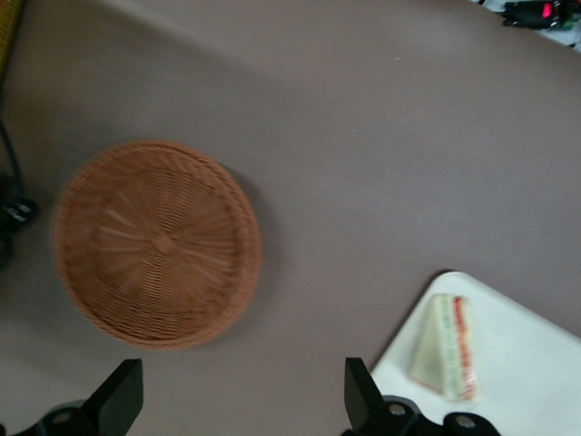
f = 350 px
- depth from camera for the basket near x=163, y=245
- I'd say 51.9 cm.
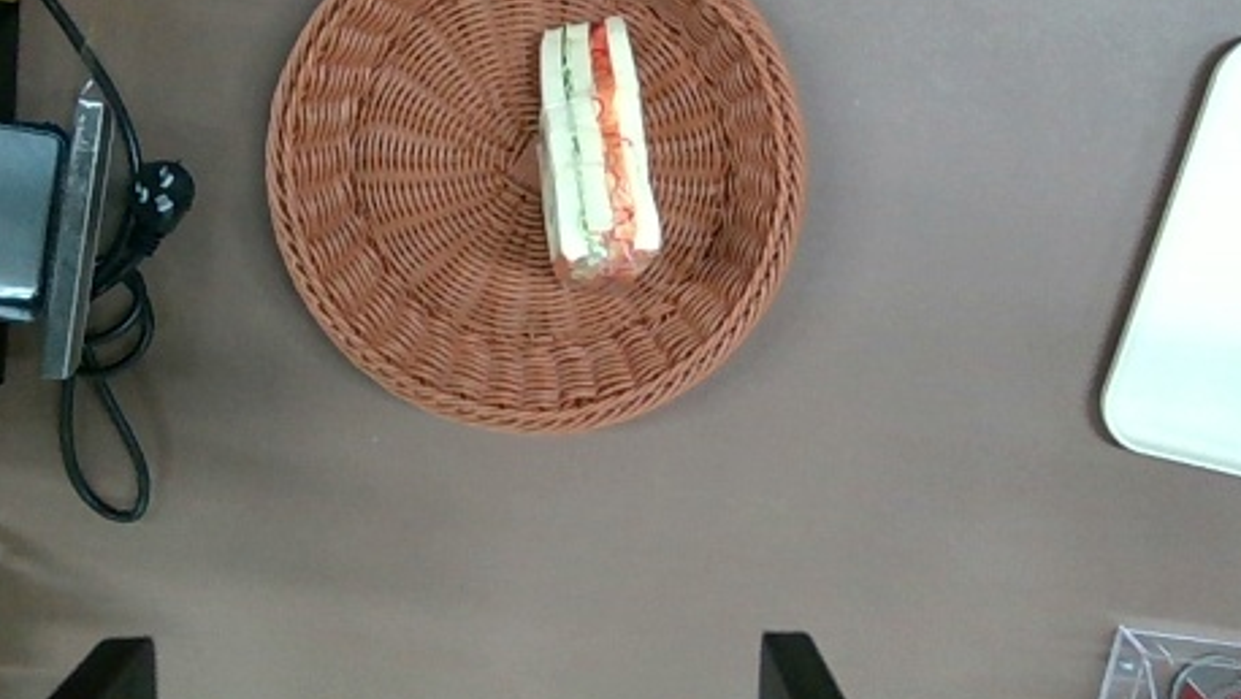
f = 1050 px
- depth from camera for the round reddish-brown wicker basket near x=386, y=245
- I'd say 61.7 cm.
